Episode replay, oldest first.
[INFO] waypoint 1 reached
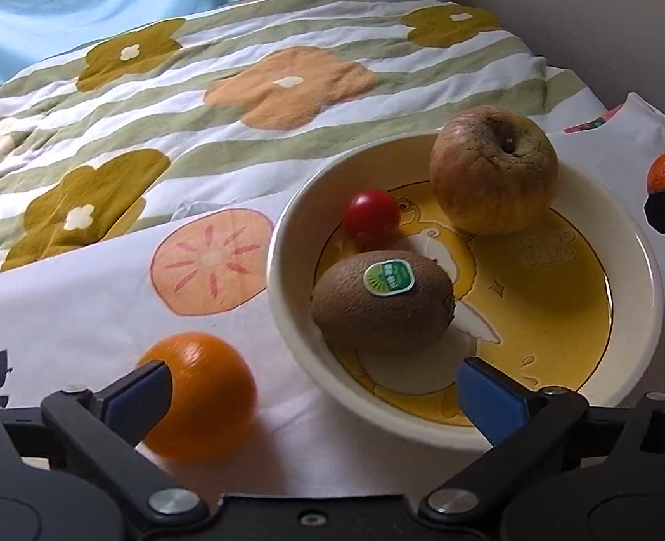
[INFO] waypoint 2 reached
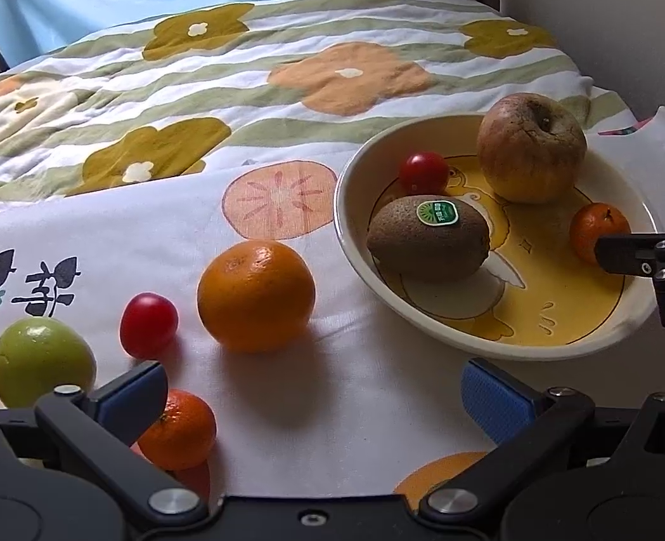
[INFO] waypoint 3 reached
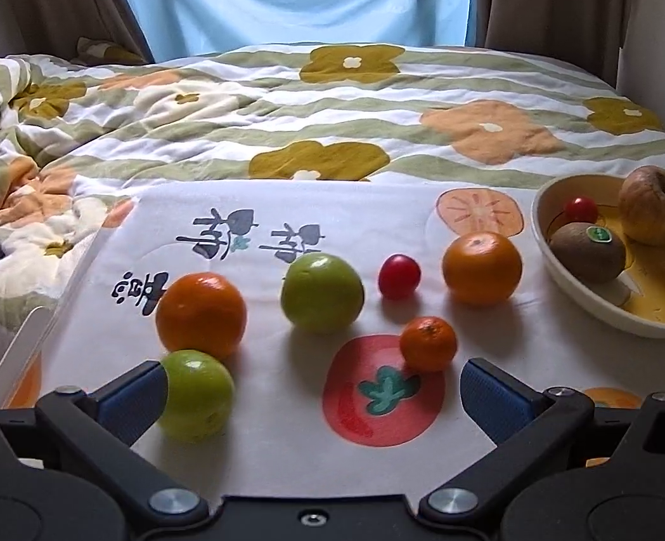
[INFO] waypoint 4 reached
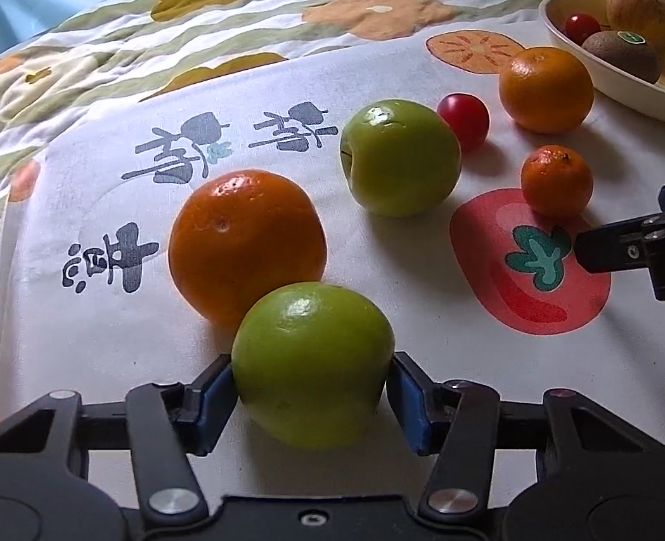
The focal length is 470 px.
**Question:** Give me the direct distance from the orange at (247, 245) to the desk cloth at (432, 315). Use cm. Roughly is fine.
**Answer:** 8 centimeters

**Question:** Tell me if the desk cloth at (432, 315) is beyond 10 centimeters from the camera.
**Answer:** yes

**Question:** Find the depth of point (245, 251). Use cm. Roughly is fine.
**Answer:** 16 centimeters

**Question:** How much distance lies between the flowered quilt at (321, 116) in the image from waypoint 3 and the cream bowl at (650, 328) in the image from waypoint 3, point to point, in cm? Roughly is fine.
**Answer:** 83 centimeters

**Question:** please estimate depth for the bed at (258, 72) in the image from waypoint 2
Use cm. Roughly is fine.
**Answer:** 83 centimeters

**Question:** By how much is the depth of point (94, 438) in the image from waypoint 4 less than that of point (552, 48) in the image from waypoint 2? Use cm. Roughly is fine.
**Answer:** 73 centimeters

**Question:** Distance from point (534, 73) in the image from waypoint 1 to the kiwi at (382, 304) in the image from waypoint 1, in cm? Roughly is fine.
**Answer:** 68 centimeters

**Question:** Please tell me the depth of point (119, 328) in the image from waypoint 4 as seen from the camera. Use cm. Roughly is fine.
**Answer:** 19 centimeters

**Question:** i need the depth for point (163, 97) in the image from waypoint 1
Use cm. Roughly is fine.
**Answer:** 79 centimeters

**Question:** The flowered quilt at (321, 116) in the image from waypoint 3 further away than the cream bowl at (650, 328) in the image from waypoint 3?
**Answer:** yes

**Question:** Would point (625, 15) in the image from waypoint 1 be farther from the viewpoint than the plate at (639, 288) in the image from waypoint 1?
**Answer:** yes

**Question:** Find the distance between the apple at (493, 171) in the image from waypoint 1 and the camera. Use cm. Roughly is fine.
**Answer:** 22 centimeters

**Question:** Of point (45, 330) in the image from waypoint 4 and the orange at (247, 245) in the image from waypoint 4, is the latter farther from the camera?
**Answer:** no

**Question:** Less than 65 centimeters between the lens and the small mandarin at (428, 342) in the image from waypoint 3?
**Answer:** yes

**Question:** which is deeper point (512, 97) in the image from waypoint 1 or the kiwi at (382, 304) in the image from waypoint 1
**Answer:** point (512, 97) in the image from waypoint 1

